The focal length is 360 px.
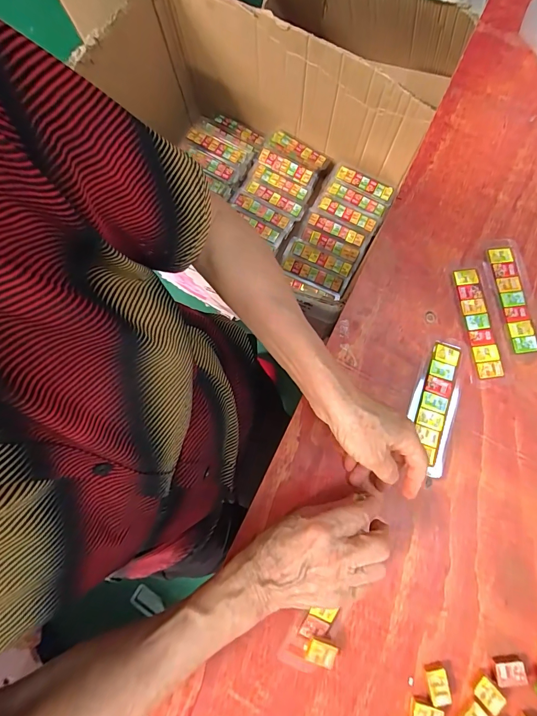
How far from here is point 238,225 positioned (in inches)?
12.42

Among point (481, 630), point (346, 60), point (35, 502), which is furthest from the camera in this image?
point (346, 60)

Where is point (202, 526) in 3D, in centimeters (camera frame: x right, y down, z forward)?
(-7.7, 19.9, 47.6)

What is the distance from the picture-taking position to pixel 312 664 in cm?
34.1

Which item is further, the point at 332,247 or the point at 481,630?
the point at 332,247

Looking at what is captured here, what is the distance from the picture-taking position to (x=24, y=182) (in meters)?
0.17

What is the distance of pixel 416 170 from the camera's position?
400mm

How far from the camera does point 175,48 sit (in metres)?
0.64

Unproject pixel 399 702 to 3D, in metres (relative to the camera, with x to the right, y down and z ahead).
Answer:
(0.116, 0.292, 0.343)

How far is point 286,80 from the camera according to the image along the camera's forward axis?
602 mm

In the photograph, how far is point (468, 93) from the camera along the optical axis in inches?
16.03

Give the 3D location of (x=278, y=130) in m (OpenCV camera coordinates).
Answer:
(0.025, -0.497, 0.717)

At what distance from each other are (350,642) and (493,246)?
421 mm

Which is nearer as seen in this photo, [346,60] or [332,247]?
[346,60]

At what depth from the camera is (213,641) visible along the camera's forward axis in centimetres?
30.5

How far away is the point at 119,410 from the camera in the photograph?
0.895ft

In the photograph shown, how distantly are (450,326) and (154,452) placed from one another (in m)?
0.32

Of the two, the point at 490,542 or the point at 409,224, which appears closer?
the point at 490,542

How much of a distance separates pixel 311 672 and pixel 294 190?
0.72 metres

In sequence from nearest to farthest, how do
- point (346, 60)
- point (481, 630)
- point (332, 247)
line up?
point (481, 630)
point (346, 60)
point (332, 247)

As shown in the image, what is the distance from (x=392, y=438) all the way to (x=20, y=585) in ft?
0.88

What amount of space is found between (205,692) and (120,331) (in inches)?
12.77

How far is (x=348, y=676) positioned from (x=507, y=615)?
153 mm
